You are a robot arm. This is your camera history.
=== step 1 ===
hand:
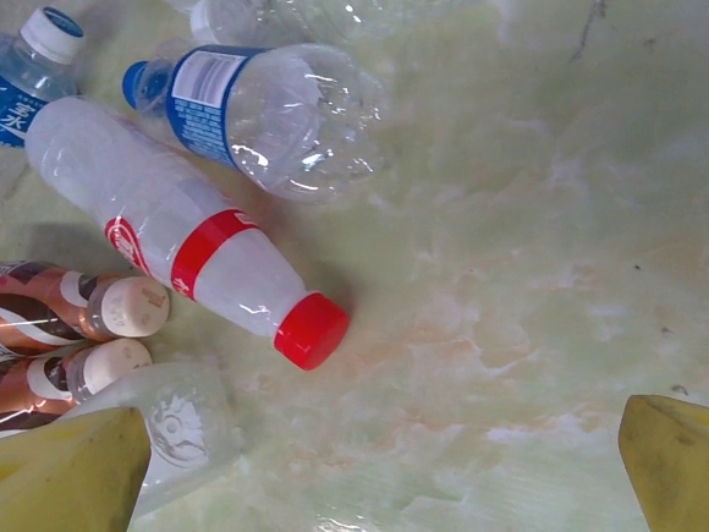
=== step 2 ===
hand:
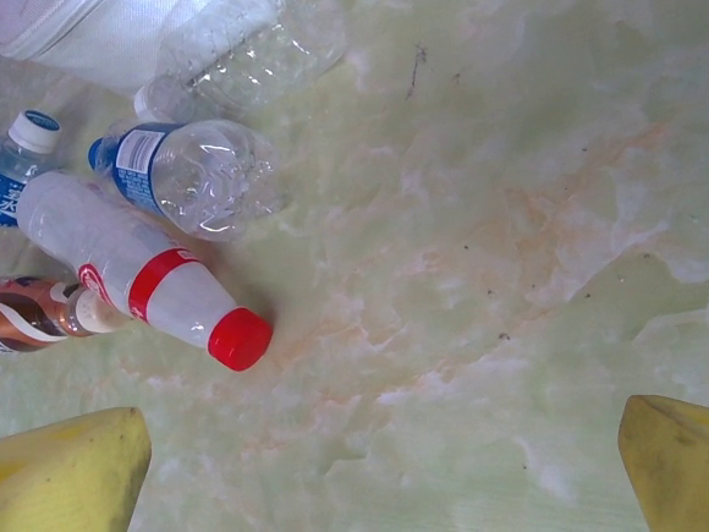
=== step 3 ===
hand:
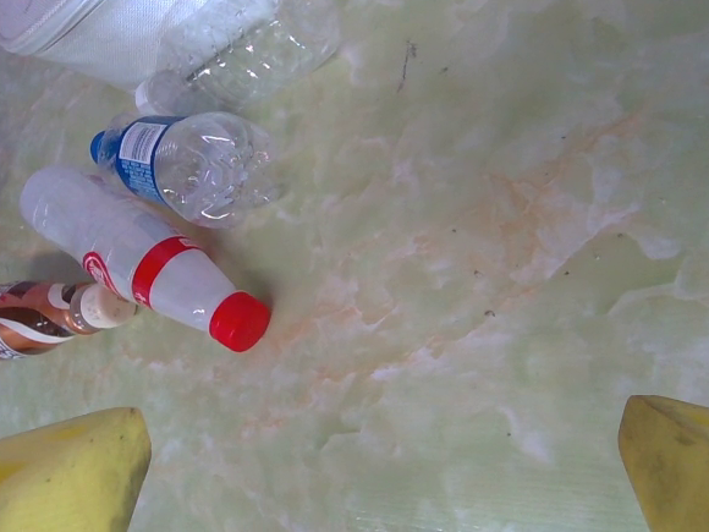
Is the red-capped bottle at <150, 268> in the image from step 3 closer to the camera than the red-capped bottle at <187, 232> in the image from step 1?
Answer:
No
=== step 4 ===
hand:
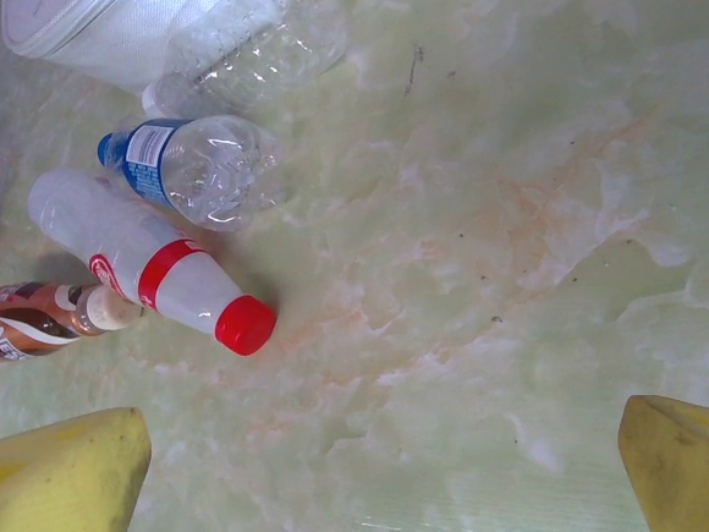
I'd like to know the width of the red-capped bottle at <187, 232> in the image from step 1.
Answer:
51 millimetres
